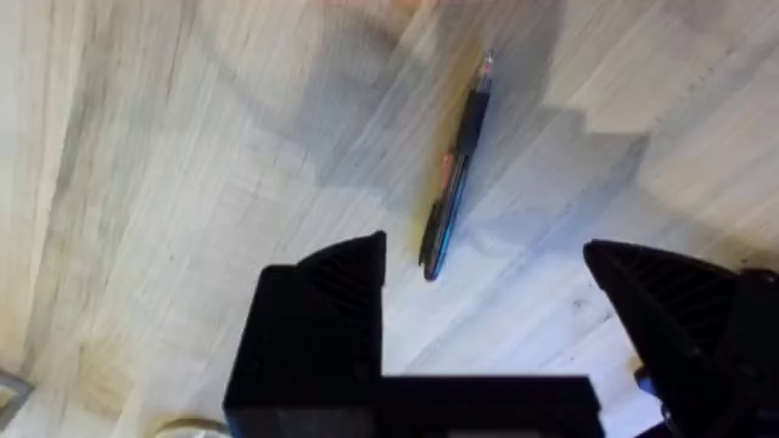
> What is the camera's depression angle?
58 deg
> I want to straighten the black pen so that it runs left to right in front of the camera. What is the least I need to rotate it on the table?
80 deg
